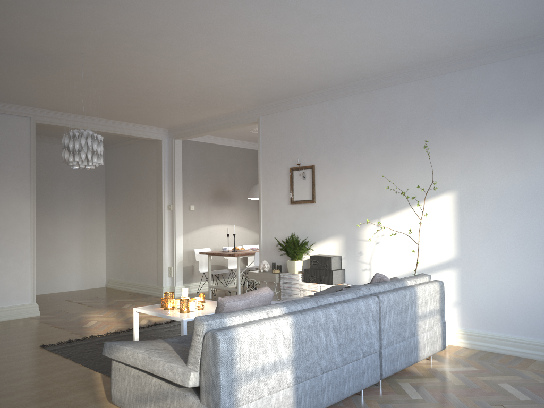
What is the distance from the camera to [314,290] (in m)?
5.45

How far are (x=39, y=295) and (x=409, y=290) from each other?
22.6 ft

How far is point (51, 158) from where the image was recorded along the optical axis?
27.8 ft

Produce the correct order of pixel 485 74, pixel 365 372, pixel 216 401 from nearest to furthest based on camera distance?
pixel 216 401 → pixel 365 372 → pixel 485 74

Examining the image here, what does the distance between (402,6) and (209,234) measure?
229 inches

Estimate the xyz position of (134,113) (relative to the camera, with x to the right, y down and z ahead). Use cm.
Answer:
(-196, -139, 672)

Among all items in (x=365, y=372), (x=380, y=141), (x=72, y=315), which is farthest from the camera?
(x=72, y=315)

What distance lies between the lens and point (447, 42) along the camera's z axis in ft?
13.7

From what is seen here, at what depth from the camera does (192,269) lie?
324 inches

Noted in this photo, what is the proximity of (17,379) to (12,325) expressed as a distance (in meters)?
2.30

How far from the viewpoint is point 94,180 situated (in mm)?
9043

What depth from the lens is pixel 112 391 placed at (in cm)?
294

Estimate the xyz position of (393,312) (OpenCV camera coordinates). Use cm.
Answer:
(89, 74, 345)

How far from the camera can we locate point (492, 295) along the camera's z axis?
435 cm

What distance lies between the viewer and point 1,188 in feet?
19.9

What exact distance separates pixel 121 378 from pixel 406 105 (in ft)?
12.4

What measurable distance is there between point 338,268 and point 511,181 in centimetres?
207

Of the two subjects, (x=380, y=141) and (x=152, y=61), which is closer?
(x=152, y=61)

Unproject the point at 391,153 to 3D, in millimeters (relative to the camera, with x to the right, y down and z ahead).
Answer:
(1287, -628, 5083)

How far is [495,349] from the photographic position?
429 centimetres

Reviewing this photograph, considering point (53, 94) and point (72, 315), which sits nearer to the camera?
point (53, 94)

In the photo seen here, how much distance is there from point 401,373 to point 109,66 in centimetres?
392
